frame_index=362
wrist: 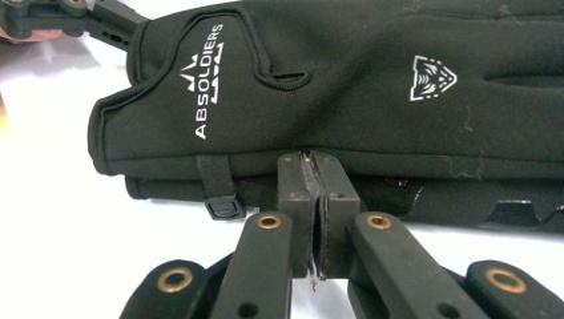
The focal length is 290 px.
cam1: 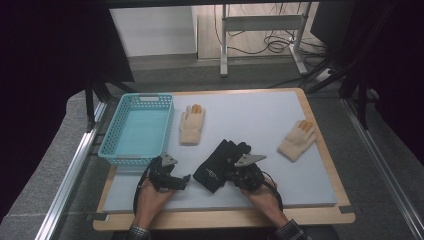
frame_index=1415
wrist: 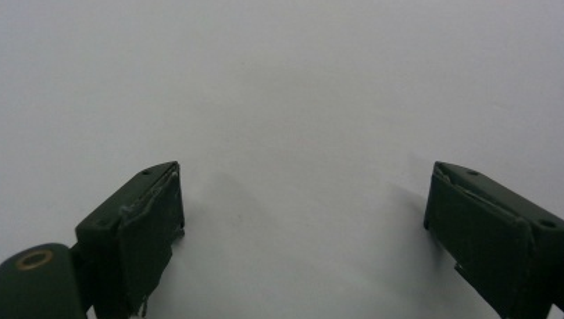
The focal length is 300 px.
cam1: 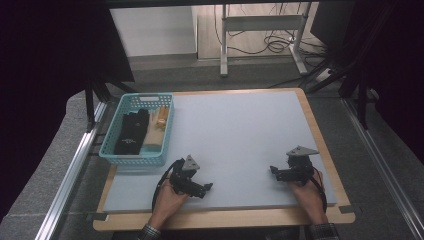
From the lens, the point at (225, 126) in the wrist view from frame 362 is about 11.4 cm away.
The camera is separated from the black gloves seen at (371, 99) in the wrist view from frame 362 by 11.0 cm.
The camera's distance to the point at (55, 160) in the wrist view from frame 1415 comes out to 11.5 cm.
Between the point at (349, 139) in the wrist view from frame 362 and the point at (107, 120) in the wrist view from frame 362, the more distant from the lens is the point at (107, 120) in the wrist view from frame 362.
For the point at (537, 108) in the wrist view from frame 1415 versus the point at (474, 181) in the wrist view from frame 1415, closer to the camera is the point at (474, 181) in the wrist view from frame 1415.
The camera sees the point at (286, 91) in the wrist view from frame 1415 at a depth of 13.1 cm.
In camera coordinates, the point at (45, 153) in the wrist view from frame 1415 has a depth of 11.7 cm.
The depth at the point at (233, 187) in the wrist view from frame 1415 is 11.0 cm.
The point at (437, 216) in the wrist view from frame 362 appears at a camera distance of 11.0 cm.
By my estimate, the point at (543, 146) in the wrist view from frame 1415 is 12.0 cm from the camera.
